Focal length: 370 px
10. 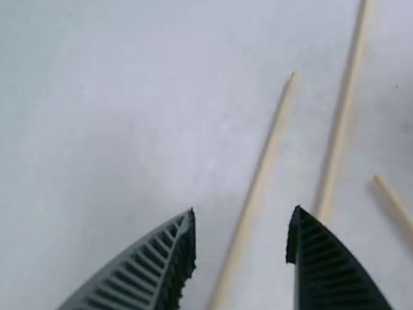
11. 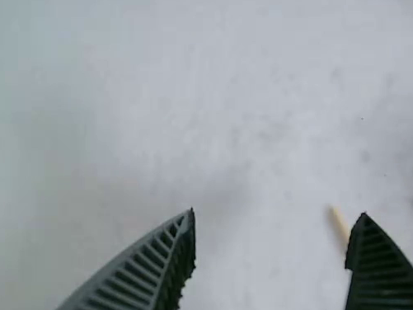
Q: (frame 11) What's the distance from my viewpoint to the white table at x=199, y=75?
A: 22.9cm.
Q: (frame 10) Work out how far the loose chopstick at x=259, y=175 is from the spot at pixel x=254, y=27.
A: 10.9cm.
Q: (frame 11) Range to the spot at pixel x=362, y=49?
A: 22.2cm.
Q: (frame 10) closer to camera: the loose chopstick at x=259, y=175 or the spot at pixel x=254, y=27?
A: The loose chopstick at x=259, y=175.
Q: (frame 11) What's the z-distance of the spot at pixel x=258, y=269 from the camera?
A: 18.1cm.
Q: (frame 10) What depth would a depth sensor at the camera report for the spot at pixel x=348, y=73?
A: 21.3cm.
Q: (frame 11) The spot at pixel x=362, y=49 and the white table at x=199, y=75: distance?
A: 10.0cm.
